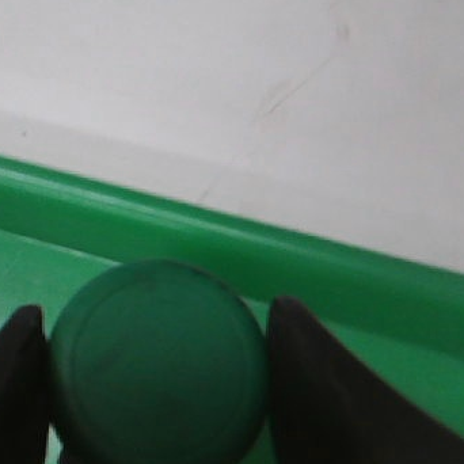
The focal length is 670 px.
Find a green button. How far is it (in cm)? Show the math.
Location: (160, 356)
Opposite edges: (53, 378), (266, 378)
Span in the image = 266 - 53 = 213 px
Real span ≈ 3.5 cm
Distance = focal length · real span / span in the image = 670 · 3.5 / 213 = 11.0 cm
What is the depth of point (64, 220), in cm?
21.9
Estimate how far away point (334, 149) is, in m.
0.242
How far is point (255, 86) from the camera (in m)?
0.255
